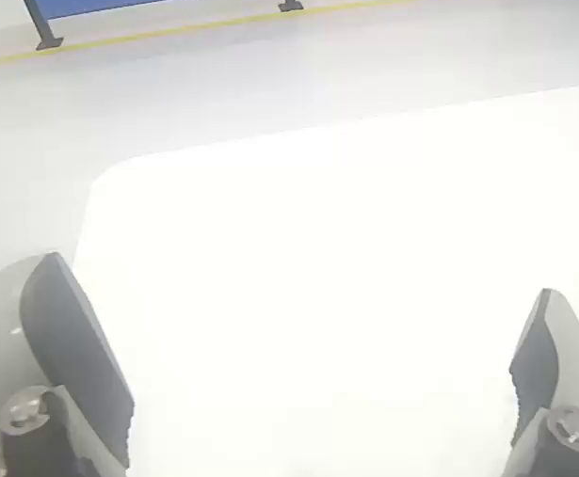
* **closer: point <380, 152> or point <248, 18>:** point <380, 152>
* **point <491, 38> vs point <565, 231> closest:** point <565, 231>
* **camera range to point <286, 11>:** 295cm
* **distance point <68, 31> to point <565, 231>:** 331cm
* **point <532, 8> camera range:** 263cm
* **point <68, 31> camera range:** 295cm
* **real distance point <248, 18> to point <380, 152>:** 279cm
